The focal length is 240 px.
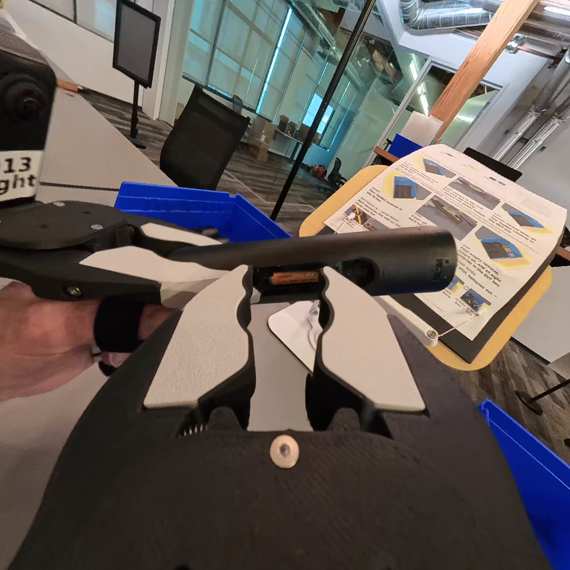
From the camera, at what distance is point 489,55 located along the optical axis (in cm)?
184.9

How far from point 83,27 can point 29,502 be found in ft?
18.143

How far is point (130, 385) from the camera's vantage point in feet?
0.214

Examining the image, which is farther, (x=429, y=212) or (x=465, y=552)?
(x=429, y=212)

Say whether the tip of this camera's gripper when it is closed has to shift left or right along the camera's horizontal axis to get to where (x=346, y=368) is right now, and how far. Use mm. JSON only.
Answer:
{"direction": "right", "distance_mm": 19}

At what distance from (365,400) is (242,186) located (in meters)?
3.863

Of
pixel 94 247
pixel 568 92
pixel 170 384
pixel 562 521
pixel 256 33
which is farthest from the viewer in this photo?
pixel 256 33

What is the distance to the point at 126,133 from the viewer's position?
3.036 m

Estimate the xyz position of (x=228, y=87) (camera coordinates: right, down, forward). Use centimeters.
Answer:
(-115.9, -403.5, 487.7)

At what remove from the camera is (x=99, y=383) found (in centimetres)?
26.6

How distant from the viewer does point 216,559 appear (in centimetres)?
3.7

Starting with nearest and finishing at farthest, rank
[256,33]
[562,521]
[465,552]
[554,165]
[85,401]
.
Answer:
[465,552] → [85,401] → [562,521] → [554,165] → [256,33]

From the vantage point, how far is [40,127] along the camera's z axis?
5.04 inches

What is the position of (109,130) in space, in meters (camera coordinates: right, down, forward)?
(-0.773, -0.679, 1.051)

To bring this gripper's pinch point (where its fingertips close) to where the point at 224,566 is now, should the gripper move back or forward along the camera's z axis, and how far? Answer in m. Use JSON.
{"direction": "back", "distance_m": 0.108}

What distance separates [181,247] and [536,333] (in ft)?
16.625

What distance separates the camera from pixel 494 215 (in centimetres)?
39.4

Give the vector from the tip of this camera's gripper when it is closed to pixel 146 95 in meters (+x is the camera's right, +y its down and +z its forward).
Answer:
(-2.409, -3.291, 4.026)

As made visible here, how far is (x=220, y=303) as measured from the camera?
3.83 inches

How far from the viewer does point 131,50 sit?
4.256 ft

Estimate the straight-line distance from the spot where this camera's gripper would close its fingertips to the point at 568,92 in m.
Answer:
4.485

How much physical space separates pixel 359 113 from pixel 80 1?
4.177 metres

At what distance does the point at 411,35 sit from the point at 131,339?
15.463 ft

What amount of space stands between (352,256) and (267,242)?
52 mm

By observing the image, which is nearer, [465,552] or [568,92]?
[465,552]

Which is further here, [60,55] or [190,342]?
[60,55]

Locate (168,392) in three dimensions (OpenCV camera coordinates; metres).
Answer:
(-0.031, 0.029, 0.064)
